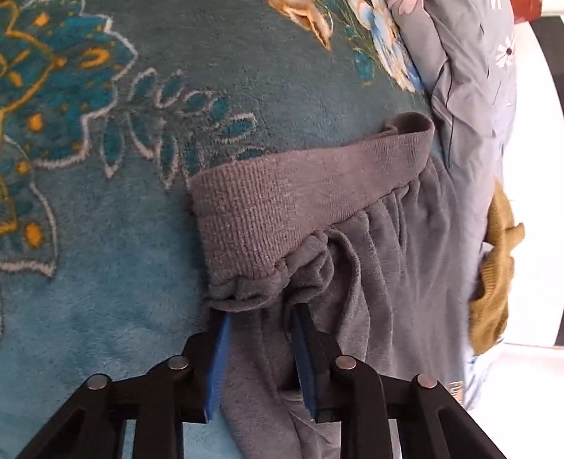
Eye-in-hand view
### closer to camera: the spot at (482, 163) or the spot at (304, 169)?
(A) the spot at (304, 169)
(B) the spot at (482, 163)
(A) the spot at (304, 169)

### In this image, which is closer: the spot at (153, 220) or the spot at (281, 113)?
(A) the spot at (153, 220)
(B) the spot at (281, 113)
(A) the spot at (153, 220)

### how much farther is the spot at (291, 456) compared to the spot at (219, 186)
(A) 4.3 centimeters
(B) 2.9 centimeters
(B) 2.9 centimeters

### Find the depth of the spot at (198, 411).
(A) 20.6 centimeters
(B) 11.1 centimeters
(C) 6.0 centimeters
(C) 6.0 centimeters

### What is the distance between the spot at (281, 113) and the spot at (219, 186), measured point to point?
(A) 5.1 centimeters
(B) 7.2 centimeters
(B) 7.2 centimeters

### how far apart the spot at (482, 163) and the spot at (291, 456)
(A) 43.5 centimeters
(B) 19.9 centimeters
(A) 43.5 centimeters

